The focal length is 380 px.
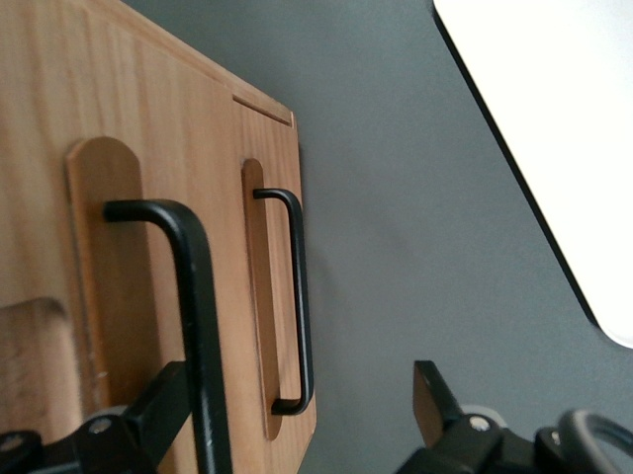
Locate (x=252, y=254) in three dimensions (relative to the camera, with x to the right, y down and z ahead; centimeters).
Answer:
(-4.7, 1.2, 26.1)

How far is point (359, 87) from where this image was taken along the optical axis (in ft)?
1.211

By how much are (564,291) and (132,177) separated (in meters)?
0.367

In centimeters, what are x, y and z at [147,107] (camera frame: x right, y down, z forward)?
(-7.2, -5.4, 15.8)

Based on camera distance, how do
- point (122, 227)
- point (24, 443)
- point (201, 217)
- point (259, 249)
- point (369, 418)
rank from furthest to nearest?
point (369, 418) > point (259, 249) > point (201, 217) > point (122, 227) > point (24, 443)

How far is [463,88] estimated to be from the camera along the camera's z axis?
348mm

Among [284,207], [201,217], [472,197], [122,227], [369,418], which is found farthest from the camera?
[369,418]

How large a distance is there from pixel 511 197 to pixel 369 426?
0.278 meters

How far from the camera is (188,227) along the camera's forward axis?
12.2 centimetres

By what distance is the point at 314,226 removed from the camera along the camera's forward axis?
1.308 ft

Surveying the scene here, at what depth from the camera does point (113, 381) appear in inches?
4.96

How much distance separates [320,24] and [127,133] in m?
0.292

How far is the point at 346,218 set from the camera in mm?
389

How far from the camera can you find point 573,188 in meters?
0.335

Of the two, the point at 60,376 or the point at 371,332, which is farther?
the point at 371,332

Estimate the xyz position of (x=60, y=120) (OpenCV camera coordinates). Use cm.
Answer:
(-8.0, -3.6, 11.6)

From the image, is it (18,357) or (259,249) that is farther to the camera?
(259,249)

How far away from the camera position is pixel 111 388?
0.125 m

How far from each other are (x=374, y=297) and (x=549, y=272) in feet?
0.540

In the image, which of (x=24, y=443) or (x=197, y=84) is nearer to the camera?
(x=24, y=443)

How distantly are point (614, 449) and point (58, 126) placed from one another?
0.438 metres

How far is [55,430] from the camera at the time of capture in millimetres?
110
